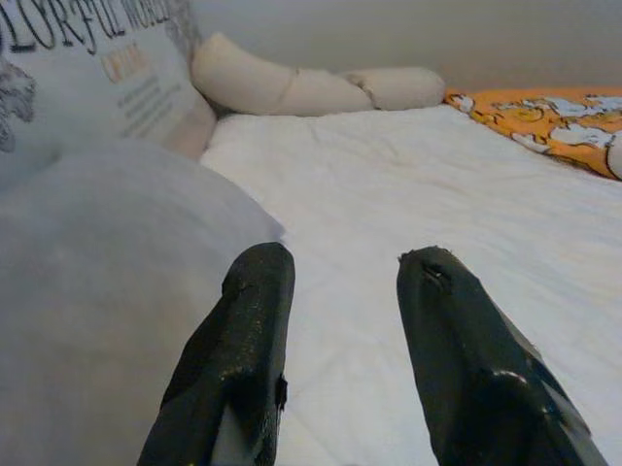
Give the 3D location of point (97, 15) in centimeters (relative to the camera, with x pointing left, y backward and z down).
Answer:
(31.0, -56.5, -32.1)

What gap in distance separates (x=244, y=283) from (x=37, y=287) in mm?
198

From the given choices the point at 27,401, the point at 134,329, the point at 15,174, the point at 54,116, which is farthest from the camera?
the point at 54,116

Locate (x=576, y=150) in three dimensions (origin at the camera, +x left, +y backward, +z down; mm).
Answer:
(-526, -778, -171)

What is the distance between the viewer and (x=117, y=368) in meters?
0.211

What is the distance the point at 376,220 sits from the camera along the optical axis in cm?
60.2

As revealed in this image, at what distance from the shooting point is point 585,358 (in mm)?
377

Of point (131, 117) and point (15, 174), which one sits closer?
point (15, 174)

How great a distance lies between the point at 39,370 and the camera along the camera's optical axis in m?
0.193

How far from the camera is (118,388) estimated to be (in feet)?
0.673

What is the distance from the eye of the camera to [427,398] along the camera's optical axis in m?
0.081

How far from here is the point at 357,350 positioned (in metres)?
0.379

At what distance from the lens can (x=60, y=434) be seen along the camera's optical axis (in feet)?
0.601

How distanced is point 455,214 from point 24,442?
590mm

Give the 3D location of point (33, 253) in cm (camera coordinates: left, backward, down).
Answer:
(16.1, -22.7, 1.0)

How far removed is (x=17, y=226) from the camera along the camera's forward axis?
9.18 inches

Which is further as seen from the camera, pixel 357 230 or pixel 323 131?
pixel 323 131

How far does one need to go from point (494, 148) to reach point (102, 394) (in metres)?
0.876

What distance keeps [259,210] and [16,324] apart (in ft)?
0.947

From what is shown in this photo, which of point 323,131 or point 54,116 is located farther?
point 323,131

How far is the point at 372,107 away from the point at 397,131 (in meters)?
0.198

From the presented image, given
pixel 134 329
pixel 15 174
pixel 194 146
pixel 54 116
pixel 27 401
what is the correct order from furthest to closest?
pixel 194 146 → pixel 54 116 → pixel 15 174 → pixel 134 329 → pixel 27 401

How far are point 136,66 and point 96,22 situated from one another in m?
0.105
